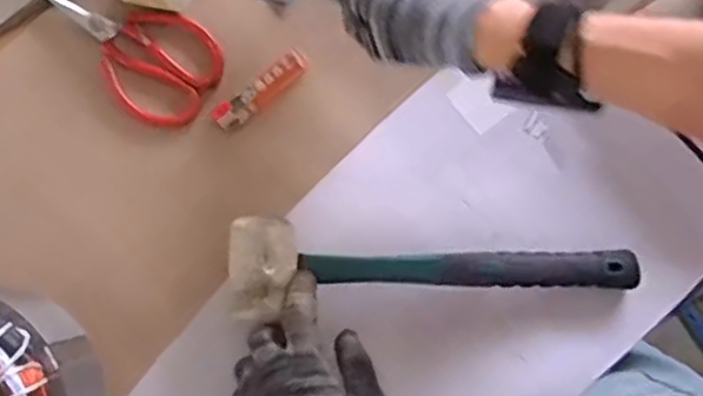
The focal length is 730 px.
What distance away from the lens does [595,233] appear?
23.16 inches

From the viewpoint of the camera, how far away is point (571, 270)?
21.68 inches

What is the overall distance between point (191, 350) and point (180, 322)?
2.2 cm

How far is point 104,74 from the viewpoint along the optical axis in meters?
0.54

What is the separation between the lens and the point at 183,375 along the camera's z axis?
520 millimetres

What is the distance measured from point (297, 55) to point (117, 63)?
0.459ft

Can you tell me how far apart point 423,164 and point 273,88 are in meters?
0.13

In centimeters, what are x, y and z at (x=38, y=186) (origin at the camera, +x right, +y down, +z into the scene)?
(-23.2, -0.8, 51.1)

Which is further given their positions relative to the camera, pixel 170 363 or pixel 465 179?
pixel 465 179

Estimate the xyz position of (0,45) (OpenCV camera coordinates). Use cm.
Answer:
(-27.4, -11.8, 52.7)

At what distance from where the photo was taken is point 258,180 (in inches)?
22.10

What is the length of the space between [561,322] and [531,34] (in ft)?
0.82

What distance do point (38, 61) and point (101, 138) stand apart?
3.14 inches

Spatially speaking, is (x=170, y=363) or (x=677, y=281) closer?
(x=170, y=363)

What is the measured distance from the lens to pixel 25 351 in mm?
374

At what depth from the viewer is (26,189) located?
0.51 metres

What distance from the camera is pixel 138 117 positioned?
0.54 metres

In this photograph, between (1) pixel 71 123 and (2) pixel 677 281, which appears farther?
(2) pixel 677 281

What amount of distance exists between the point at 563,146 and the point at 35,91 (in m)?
0.40

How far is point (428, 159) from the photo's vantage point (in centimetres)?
58.8

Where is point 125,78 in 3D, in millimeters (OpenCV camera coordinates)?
(-176, -92, 537)
